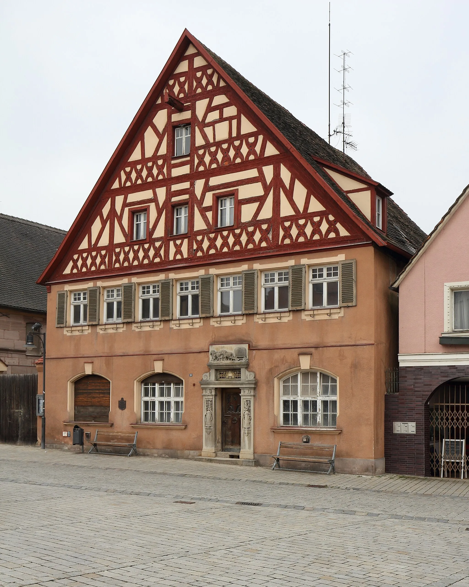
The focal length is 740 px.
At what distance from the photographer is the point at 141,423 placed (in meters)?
24.3

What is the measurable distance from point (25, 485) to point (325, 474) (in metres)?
7.73

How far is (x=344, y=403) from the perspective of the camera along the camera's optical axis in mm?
20125

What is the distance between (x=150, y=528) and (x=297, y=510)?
3.64m

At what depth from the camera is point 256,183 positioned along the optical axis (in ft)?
74.3

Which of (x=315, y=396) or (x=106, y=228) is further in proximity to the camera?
(x=106, y=228)

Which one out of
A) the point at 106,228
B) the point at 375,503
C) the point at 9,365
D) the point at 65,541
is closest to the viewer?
the point at 65,541

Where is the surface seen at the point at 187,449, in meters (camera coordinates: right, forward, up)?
(-1.47, 23.11, -4.88)

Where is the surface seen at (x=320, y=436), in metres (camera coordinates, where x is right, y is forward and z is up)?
(2.38, 20.42, -3.95)

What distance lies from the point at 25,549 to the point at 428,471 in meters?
12.9

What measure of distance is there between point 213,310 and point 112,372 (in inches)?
186

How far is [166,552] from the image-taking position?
9.35 m

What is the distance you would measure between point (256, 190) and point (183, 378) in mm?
6345

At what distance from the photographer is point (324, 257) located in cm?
2098

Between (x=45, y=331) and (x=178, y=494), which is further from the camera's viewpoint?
(x=45, y=331)

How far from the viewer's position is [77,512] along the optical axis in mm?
12609

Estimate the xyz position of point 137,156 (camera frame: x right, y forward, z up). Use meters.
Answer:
(-3.40, 25.72, 4.79)

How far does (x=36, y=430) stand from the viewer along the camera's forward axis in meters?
27.7

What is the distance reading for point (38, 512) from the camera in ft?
41.3

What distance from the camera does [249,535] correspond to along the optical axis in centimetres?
1075

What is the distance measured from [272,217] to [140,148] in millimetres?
6295

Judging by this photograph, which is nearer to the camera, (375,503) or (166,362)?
(375,503)

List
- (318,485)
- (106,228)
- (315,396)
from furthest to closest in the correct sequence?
(106,228)
(315,396)
(318,485)
